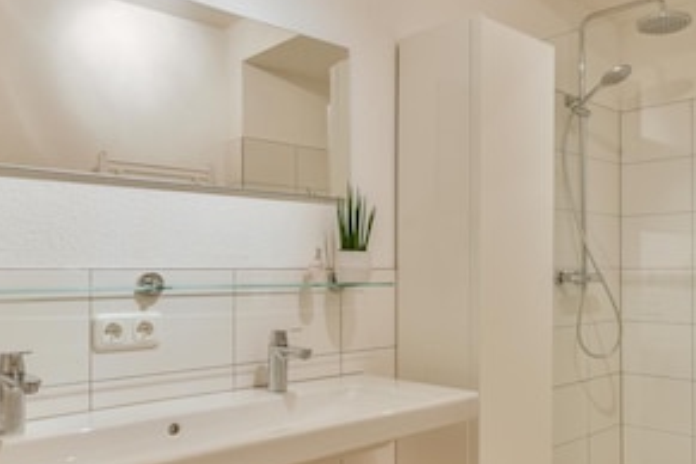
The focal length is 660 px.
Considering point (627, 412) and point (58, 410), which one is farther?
point (627, 412)

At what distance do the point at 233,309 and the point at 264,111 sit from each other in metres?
0.54

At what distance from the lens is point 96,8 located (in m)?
1.59

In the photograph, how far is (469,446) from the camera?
1849 mm

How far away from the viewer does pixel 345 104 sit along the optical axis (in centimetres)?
200

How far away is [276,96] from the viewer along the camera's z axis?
1859 mm

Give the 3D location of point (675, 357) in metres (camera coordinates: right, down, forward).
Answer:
(1.20, 0.46, 2.28)

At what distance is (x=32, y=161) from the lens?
1480mm

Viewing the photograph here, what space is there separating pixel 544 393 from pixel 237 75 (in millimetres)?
1319

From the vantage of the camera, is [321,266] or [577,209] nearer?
[321,266]

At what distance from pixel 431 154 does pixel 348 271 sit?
1.51 ft

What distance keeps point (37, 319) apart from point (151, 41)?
69cm

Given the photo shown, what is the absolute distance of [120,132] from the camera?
160 cm

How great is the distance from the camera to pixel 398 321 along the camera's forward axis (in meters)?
2.08

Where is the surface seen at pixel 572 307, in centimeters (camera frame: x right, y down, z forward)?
(82, 27, 230)

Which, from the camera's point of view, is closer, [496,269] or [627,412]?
[496,269]

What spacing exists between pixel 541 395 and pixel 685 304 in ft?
2.18

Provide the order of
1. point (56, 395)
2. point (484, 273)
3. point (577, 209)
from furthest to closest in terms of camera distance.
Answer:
point (577, 209) → point (484, 273) → point (56, 395)

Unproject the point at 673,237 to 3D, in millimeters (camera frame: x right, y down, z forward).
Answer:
(1182, 22, 2284)

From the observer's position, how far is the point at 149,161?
1.64 metres

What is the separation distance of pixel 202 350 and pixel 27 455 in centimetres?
46

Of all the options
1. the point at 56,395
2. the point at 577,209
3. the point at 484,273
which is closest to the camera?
the point at 56,395

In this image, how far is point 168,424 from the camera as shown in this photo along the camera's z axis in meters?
1.48
